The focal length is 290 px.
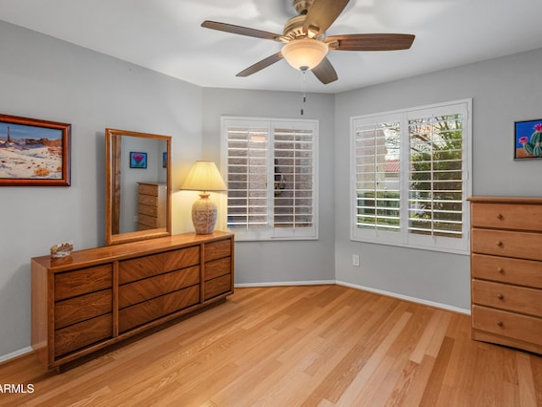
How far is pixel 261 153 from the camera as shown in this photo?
11.5 feet

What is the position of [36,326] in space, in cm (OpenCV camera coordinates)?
(-170, 89, 208)

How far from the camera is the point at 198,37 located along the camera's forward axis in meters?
2.31

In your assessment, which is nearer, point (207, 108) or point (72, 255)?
point (72, 255)

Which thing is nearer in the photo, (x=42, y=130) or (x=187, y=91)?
(x=42, y=130)

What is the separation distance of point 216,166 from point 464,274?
9.40 feet

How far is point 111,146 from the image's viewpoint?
8.41ft

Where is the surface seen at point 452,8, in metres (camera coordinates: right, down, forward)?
(1.21, -1.30, 1.89)

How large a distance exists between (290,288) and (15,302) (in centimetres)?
260

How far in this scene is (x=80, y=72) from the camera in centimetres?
243

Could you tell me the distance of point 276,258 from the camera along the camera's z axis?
142 inches

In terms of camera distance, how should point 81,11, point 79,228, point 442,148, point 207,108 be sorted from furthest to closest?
point 207,108, point 442,148, point 79,228, point 81,11

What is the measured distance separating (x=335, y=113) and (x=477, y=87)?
1484 millimetres

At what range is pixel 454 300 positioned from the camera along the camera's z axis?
290cm

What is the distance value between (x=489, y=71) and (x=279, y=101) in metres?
2.14

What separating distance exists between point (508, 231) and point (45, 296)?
339cm

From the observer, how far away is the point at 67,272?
1944 millimetres

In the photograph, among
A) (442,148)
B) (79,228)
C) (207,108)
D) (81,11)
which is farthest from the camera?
(207,108)

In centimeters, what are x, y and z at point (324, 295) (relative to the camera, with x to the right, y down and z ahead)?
(63, 107, 333)

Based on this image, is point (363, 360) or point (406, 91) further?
point (406, 91)

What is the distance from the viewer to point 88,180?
8.24 feet

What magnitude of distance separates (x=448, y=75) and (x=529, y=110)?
764 mm

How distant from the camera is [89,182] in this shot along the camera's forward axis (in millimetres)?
2517
